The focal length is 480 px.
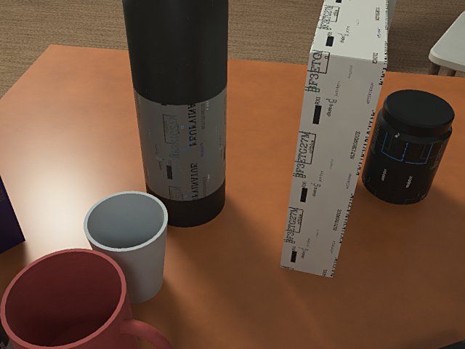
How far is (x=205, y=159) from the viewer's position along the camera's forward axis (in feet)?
1.533

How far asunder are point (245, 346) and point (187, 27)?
0.885 ft

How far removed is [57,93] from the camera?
717mm

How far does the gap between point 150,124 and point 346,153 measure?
0.591 ft

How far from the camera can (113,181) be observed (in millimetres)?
573

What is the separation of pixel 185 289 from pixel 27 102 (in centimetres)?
40.7

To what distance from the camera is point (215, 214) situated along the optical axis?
529mm

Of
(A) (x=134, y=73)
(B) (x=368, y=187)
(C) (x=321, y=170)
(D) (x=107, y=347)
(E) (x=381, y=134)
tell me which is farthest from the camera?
(B) (x=368, y=187)

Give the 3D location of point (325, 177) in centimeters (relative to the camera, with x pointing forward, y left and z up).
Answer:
(39.5, -7.6, -0.3)

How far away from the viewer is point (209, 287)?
0.461 m

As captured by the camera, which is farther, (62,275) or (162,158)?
(162,158)

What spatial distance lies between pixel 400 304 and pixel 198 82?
27.7cm

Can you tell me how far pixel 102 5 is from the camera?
273.4cm

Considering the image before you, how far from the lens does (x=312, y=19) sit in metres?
2.648

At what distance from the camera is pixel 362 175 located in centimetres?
57.2

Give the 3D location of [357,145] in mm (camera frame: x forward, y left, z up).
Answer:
(367, -95, 22)

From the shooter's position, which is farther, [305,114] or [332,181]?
[332,181]

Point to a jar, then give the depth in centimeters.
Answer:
(407,146), 49.5 centimeters
